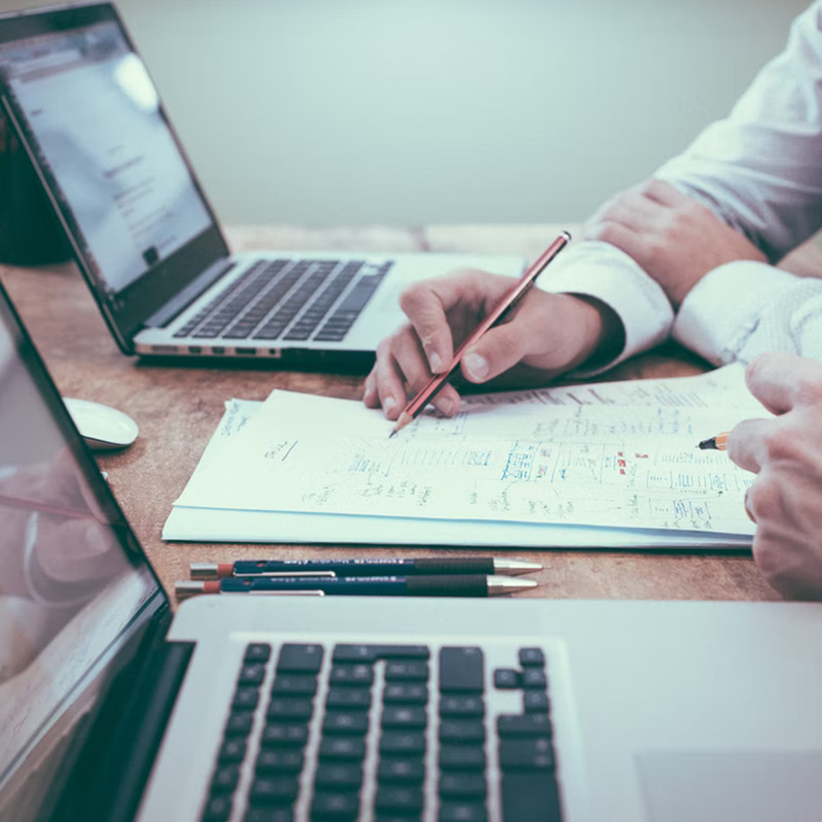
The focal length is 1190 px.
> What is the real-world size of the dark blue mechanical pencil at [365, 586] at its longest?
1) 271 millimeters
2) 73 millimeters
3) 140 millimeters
3) 140 millimeters
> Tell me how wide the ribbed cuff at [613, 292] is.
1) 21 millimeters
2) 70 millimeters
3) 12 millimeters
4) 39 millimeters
2) 70 millimeters
